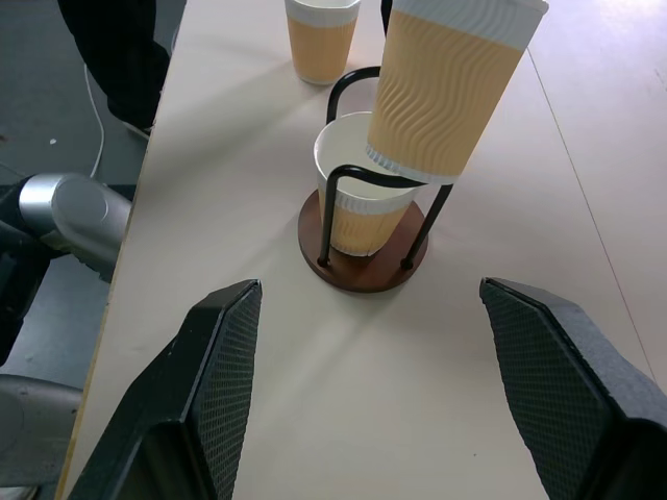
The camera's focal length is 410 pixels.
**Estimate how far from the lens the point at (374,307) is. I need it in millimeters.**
It's 313 mm away.

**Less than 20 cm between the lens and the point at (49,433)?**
no

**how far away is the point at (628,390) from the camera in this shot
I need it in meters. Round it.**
The camera is 0.06 m from the point at (628,390).

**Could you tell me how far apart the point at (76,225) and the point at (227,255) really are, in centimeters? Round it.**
Roughly 22 cm in a straight line.

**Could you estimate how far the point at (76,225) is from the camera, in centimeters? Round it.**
About 43 cm.

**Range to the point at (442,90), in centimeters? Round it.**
Estimated at 18 cm.

